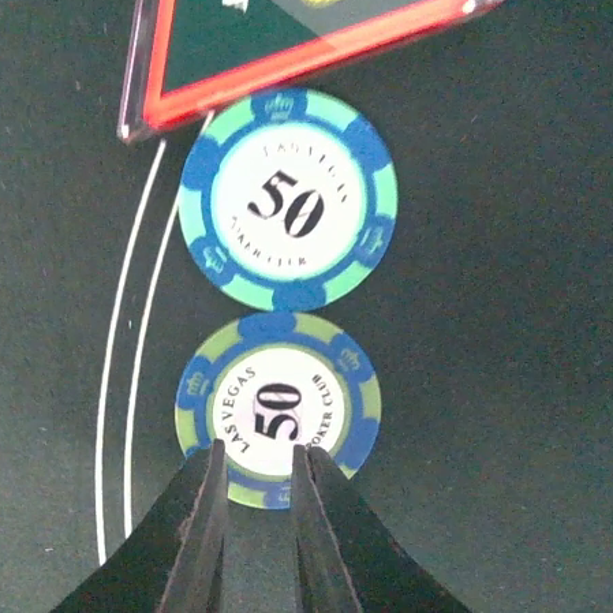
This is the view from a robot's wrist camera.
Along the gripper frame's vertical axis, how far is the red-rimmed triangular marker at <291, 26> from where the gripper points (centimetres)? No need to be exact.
up: 7 cm

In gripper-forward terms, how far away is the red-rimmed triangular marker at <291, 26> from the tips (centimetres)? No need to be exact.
3 cm

